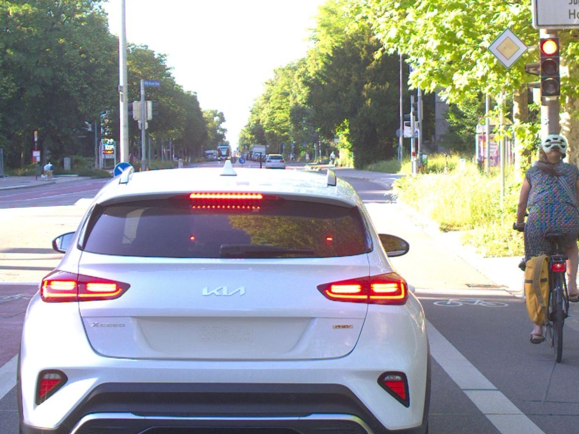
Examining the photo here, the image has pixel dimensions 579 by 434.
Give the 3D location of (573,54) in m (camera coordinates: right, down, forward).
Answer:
(4.37, -2.49, 25.37)

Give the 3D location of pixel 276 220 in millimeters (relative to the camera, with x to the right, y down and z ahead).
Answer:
(-56, 15, 7027)

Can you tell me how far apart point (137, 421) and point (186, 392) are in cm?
23

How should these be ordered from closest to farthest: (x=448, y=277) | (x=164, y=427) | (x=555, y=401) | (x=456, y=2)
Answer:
(x=164, y=427) < (x=555, y=401) < (x=448, y=277) < (x=456, y=2)

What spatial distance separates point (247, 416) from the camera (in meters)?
6.76

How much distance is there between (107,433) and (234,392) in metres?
0.54

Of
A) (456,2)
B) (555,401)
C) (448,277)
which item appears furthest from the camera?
(456,2)

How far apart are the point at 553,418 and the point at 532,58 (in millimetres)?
13336

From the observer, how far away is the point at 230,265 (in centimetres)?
681

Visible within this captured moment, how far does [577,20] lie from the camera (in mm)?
22692

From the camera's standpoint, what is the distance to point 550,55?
27023 mm

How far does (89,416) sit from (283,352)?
33.0 inches

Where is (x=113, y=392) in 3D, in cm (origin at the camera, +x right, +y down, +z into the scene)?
(-73, 72, 682)

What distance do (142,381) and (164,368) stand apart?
106mm

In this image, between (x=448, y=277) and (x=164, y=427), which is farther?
(x=448, y=277)

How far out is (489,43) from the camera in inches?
965

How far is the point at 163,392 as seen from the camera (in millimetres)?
6712

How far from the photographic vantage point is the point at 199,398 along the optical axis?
6715mm

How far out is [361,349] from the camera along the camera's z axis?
6.83 meters

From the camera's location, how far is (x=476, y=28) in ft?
80.0

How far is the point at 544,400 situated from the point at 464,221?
22445mm

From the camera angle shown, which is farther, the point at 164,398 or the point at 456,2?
the point at 456,2
